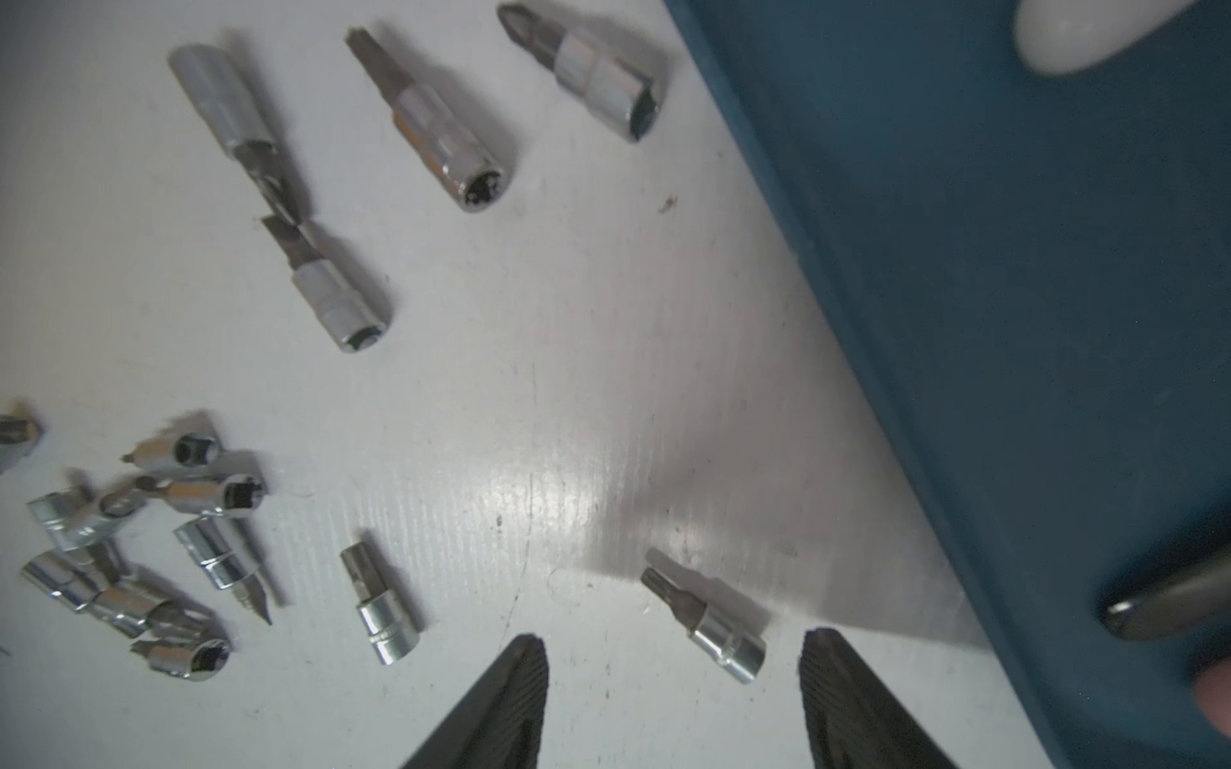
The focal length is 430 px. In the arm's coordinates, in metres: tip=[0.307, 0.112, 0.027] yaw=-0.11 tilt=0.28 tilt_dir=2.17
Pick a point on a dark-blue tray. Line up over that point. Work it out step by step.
Dark-blue tray: pixel (1002, 212)
Spot straight below the gripper: (661, 597)
Gap right in the image ≈ 0.059 m
Gap up in the image ≈ 0.084 m
Image right, in the arm's axes = (cos(yaw), sin(yaw)) = (cos(-0.11), sin(-0.11)) = (0.994, -0.110)
Image up, in the arm's axes = (-sin(yaw), cos(yaw)) = (0.110, 0.994)
Move = gap right × image right + gap up × image up = 0.059 × (0.994, -0.110) + 0.084 × (0.110, 0.994) = (0.068, 0.077) m
Goal = tip + move = (0.307, 0.112) + (0.068, 0.077) = (0.375, 0.189) m
Length of the move = √(0.068² + 0.077²) = 0.103 m
Lined up before moving (within 0.02 m)? 0.103 ≥ 0.02, so no
